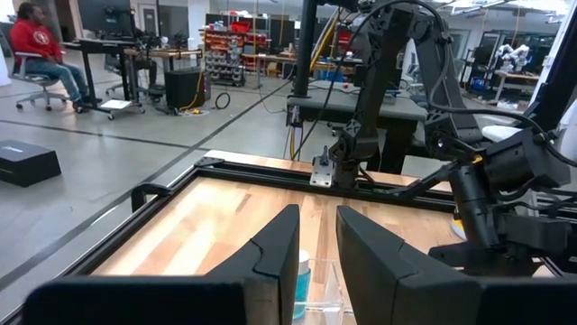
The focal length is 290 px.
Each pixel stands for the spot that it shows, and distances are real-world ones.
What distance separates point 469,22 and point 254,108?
354.4 cm

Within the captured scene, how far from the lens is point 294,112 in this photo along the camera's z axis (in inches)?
39.71

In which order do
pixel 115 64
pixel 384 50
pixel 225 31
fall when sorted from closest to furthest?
pixel 384 50 → pixel 115 64 → pixel 225 31

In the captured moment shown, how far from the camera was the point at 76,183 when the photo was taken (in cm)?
228.7

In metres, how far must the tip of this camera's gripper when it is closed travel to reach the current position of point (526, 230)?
0.37

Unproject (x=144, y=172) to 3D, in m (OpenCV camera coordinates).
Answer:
(-1.274, 0.066, 2.531)

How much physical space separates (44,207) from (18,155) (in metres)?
0.58

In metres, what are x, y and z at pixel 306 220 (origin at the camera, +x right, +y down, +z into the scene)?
(0.032, 0.111, 0.589)

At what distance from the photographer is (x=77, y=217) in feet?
6.28

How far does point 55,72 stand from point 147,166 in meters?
2.10

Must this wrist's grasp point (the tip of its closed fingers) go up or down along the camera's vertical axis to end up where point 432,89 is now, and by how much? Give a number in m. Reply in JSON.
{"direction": "up", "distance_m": 0.133}

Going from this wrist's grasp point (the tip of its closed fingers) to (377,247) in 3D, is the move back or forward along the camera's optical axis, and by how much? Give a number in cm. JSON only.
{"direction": "back", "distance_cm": 3.8}

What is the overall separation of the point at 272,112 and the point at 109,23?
93.13 inches

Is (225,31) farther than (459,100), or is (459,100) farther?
(225,31)

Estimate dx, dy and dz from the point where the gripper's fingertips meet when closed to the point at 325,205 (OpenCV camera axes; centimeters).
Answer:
(6.5, 6.9, 53.7)

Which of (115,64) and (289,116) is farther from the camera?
(115,64)

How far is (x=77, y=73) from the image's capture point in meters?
3.63

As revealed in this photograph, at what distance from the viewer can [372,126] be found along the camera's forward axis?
623 mm

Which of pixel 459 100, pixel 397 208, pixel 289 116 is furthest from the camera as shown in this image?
pixel 289 116

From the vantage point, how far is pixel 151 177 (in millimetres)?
2471

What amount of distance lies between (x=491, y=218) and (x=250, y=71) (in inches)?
220.55

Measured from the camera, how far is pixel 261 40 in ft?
16.26

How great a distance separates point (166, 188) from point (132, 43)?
3756mm

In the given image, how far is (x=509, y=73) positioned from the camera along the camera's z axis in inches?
178.94

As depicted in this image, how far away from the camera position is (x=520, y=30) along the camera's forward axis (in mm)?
4380

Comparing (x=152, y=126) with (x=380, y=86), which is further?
(x=152, y=126)

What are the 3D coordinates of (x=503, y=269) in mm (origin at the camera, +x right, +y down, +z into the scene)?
(267, 131, 363)
